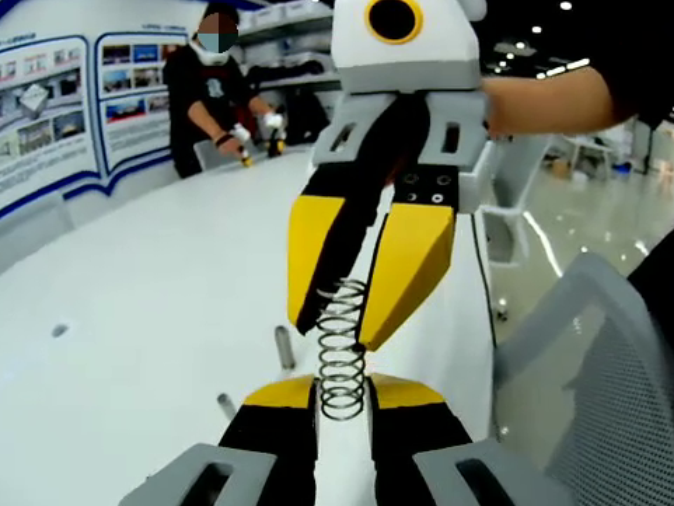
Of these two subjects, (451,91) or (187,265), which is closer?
(451,91)

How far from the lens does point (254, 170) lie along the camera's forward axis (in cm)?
120.1

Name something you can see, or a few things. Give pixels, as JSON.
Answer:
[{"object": "tabletop", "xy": [90, 358]}]

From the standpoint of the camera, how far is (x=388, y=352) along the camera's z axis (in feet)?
1.07

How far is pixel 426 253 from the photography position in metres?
0.08

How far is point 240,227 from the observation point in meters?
0.66

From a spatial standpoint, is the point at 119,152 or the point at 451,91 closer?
the point at 451,91

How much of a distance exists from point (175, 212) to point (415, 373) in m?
0.79

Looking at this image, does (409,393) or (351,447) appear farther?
(351,447)

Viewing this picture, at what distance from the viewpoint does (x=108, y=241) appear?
24.61 inches

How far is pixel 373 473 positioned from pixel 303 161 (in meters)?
1.26

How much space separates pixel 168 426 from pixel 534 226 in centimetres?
273.0

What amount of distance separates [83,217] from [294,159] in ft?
5.51

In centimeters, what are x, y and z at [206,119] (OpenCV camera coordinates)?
(-58.9, -59.3, 114.8)

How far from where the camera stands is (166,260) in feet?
1.76

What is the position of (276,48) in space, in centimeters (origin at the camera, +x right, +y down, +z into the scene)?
(-75.0, -252.3, 299.2)

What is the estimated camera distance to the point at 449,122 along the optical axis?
0.12 meters

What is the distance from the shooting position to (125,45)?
4.685ft
